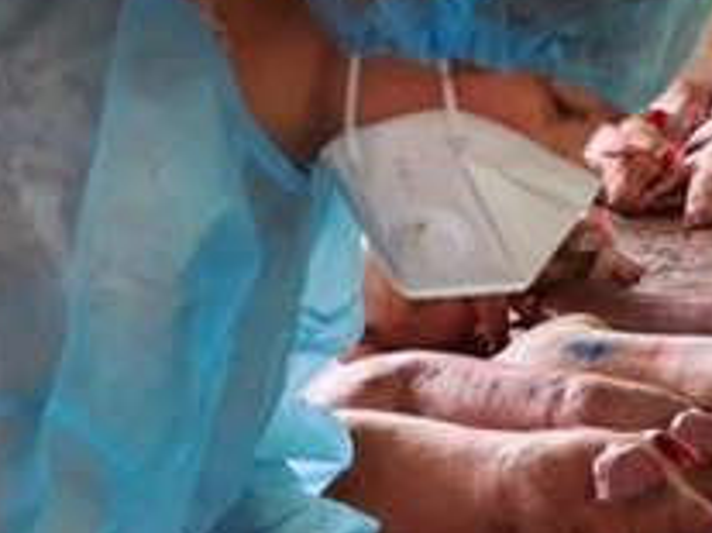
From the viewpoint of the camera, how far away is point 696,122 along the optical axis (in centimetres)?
772

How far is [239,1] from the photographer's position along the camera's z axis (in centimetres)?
152

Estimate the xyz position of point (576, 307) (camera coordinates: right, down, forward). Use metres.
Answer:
(0.66, 0.12, 4.62)

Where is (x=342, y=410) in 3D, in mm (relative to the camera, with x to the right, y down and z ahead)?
(-28, 340, 3704)

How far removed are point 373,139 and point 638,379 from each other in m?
2.36

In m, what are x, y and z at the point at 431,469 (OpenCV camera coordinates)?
(0.16, 0.42, 3.23)

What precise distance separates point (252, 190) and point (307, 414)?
65 cm

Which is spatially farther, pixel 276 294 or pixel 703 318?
pixel 703 318

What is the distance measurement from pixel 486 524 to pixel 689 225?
3.39 m

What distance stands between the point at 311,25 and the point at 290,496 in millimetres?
707

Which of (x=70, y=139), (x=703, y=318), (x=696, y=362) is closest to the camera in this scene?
(x=70, y=139)

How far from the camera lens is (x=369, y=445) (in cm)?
333

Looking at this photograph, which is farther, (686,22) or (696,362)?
(696,362)

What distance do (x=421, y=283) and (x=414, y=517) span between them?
1.65 metres

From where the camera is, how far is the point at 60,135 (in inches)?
51.3

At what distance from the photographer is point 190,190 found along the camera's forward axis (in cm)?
139

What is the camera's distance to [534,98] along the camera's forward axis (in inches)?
61.0

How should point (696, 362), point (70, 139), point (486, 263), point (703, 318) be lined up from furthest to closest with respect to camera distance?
point (703, 318)
point (696, 362)
point (486, 263)
point (70, 139)

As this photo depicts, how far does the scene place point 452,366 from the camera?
386cm

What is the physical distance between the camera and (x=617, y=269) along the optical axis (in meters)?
4.87

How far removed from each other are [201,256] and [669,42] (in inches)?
19.4

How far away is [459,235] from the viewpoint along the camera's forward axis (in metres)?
1.56

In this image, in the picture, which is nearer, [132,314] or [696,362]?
[132,314]
